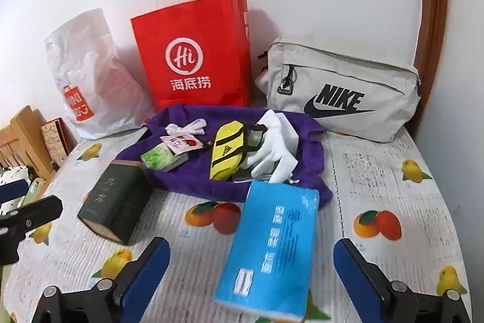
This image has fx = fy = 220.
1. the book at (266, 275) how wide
0.085 m wide.
